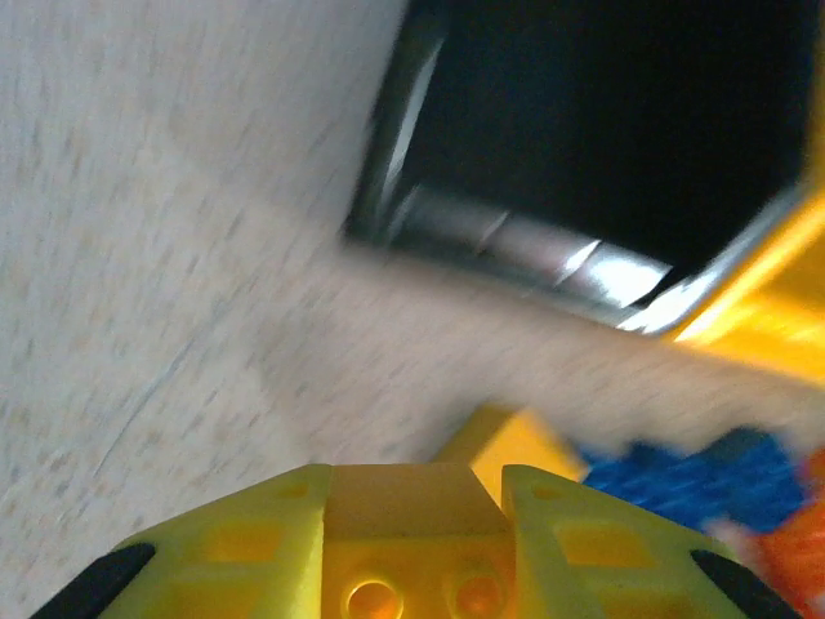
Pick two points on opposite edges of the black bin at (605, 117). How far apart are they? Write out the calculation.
Actual span: about 12.1 cm
Edges: (364, 161), (802, 161)
Apparent span = 802 - 364 = 438 px
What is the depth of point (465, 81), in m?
0.199
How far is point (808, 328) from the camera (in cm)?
17.9
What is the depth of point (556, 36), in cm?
21.0
